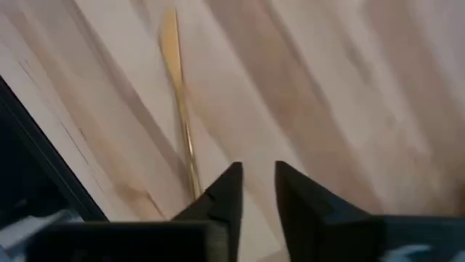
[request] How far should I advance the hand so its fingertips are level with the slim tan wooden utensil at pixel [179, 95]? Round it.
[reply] 10 centimeters.
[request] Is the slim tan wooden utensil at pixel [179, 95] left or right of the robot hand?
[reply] Left.
